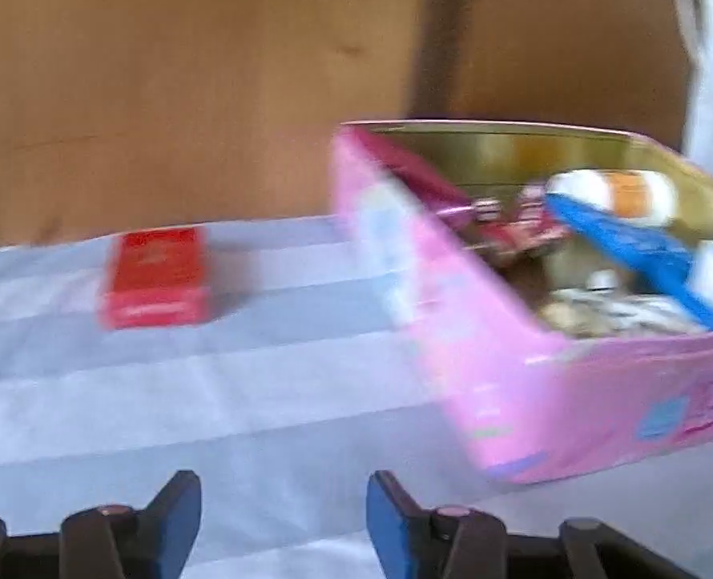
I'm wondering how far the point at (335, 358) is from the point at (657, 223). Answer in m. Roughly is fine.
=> 0.32 m
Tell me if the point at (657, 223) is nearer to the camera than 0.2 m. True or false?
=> false
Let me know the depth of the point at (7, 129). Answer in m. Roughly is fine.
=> 0.35 m
